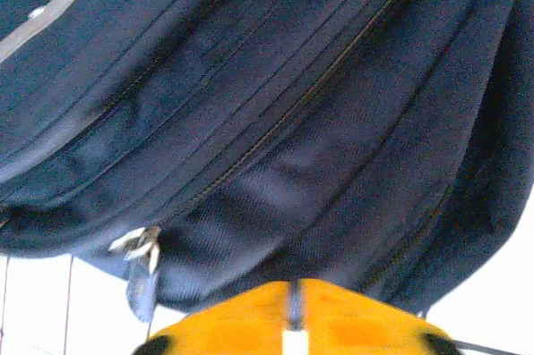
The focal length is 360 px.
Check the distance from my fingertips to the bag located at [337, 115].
approx 105mm

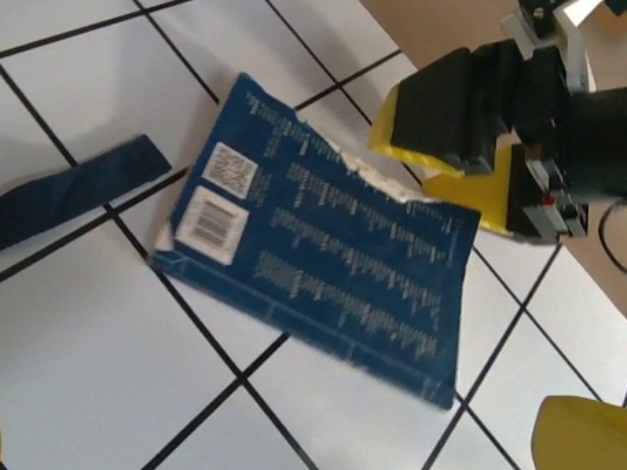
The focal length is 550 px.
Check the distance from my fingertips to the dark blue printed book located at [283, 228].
approx 204mm

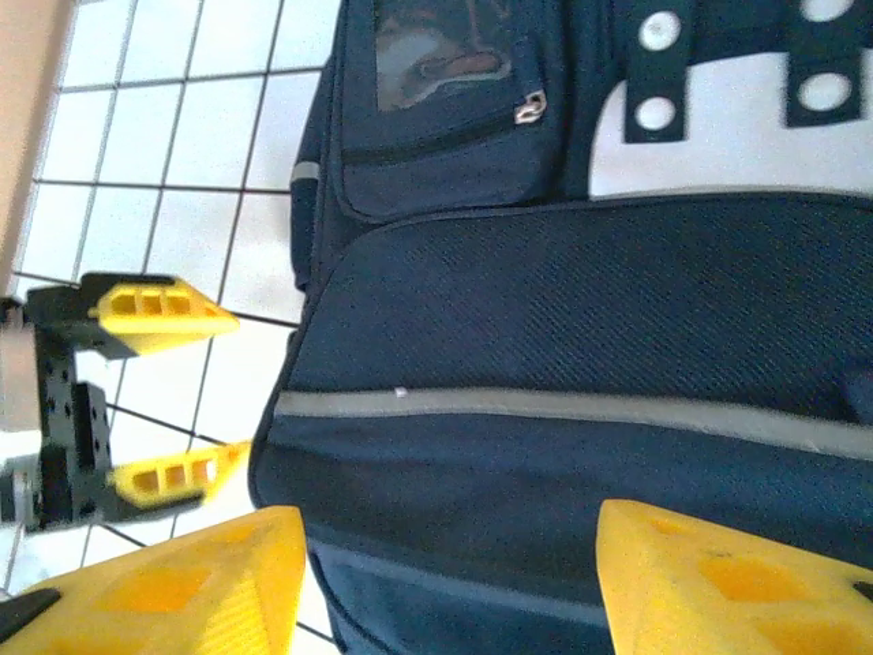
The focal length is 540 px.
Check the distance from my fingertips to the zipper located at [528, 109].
approx 211mm

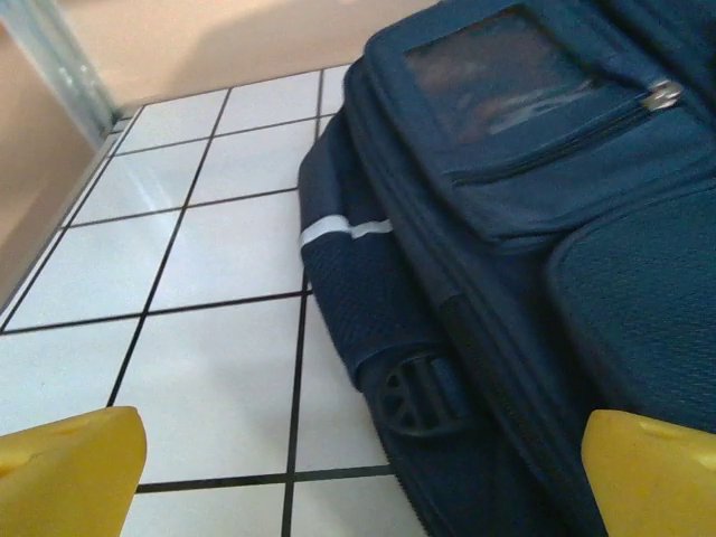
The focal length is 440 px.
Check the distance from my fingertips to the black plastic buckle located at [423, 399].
approx 69mm

